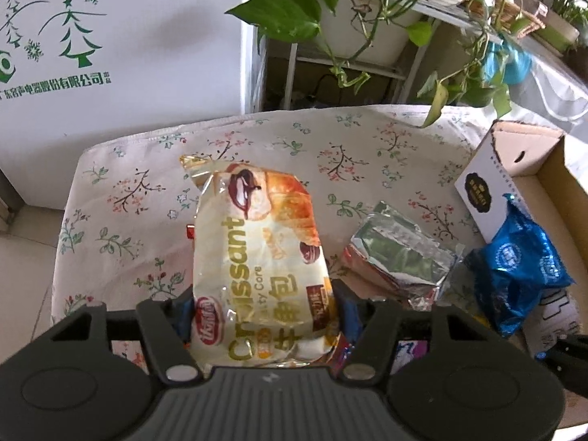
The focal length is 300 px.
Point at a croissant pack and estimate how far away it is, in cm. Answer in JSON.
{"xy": [262, 257], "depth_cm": 12.4}
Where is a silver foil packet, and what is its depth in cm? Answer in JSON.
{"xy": [400, 253], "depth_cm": 19.7}
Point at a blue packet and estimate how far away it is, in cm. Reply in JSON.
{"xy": [517, 261], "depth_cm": 15.4}
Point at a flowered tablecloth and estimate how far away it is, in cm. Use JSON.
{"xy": [145, 192], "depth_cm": 25.1}
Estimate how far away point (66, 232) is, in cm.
22.0
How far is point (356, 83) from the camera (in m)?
0.284
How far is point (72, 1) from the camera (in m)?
0.192
